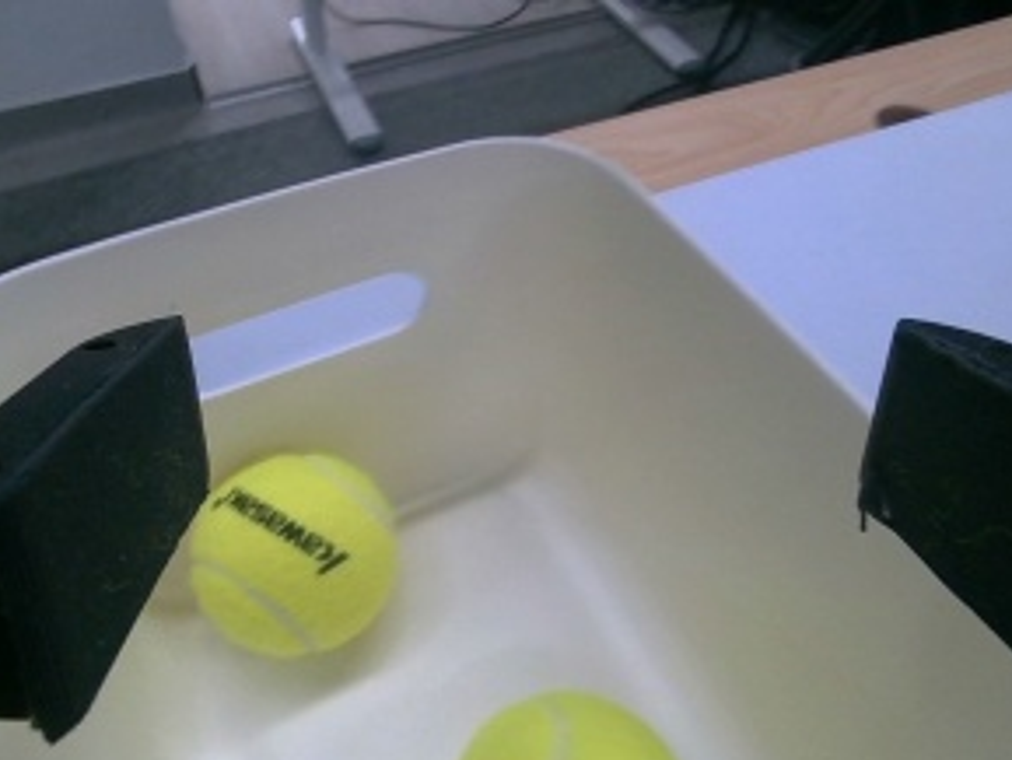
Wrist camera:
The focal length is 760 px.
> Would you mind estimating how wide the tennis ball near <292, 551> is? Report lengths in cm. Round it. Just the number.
6
